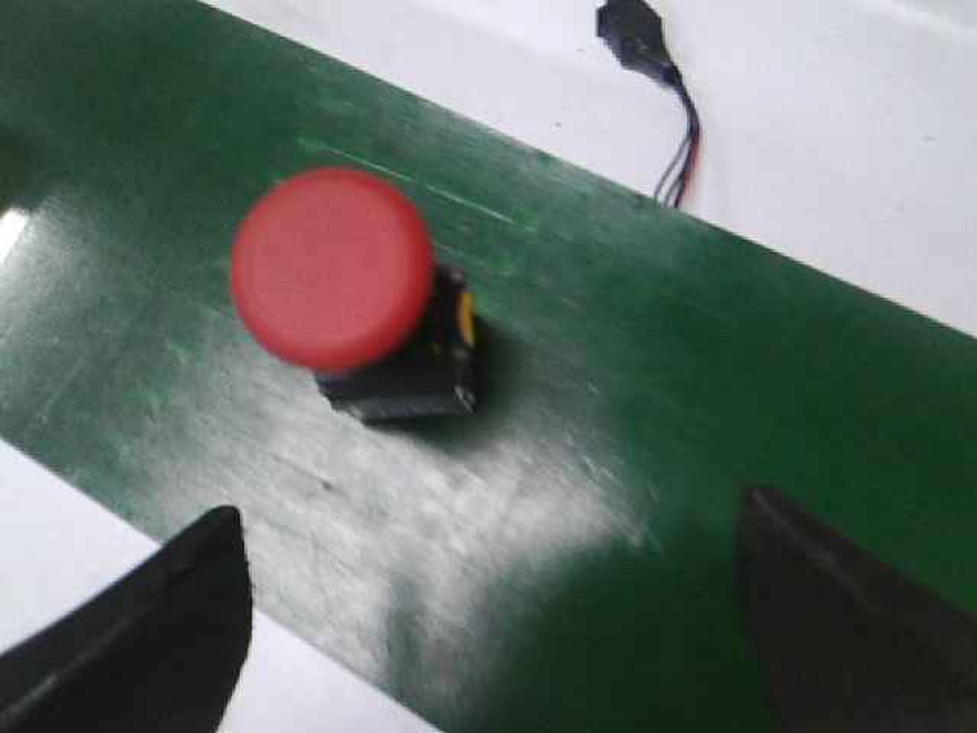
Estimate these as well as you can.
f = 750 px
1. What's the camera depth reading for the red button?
In camera coordinates, the red button has a depth of 0.136m.
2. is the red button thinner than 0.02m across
No.
